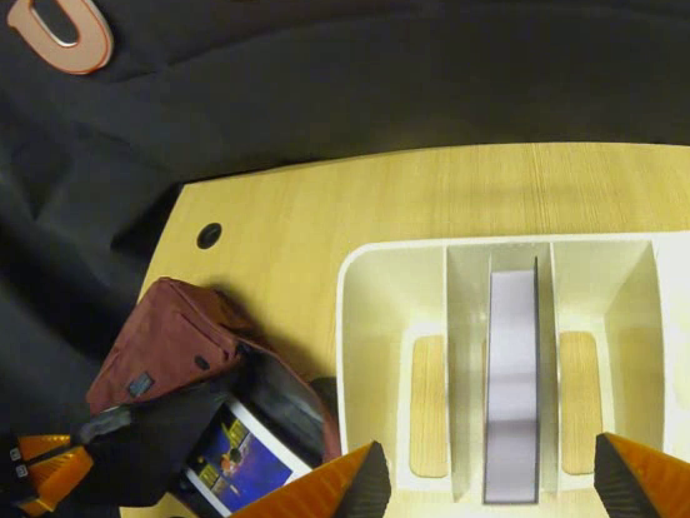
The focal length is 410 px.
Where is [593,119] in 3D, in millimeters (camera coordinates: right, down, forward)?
(311, -221, 428)

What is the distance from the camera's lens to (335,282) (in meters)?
0.540

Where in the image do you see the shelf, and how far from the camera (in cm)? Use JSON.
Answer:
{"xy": [370, 273], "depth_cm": 34.3}

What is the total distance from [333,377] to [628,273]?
0.355 m

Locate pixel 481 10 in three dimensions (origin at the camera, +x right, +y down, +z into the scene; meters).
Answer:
(0.103, -0.269, 0.296)

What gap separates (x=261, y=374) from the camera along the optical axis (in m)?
0.461

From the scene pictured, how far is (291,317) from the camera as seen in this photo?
542mm

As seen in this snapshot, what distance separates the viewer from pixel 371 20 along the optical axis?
1.103ft

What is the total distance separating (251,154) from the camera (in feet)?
1.997

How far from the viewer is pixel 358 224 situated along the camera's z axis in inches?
22.75

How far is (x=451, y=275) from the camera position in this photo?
0.305 m

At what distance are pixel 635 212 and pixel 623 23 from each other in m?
0.289

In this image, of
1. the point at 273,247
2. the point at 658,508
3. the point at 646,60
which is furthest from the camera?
the point at 273,247

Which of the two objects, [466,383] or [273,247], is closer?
[466,383]

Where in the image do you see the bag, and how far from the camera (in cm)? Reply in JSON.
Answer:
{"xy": [168, 348], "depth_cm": 47.9}

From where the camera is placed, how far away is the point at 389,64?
405 mm

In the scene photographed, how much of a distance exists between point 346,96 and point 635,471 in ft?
1.671

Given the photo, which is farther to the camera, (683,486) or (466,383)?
(466,383)

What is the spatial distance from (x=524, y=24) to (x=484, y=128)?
213mm
